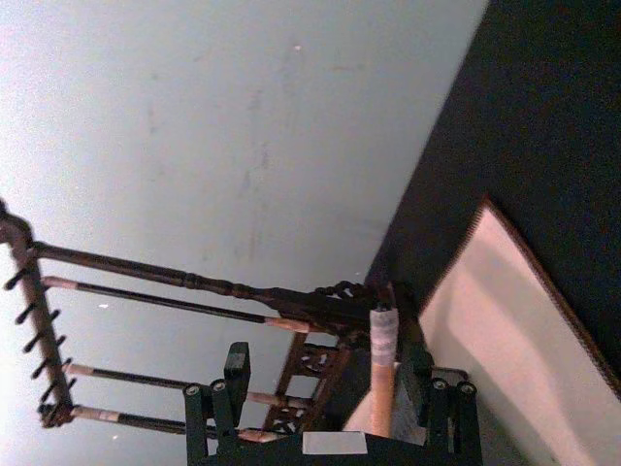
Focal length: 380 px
### Tell me the distance between the camera and pixel [288, 427]. In inches, please. Reply in plain English.
I'd estimate 17 inches.

### If I'm looking through this camera, how far away is pixel [545, 350]? In inches, please. Reply in plain English.
Approximately 8 inches.

### How far away does pixel [324, 60] sit from the point where this was shot? In inches, please. Reply in plain English.
Depth: 14 inches.

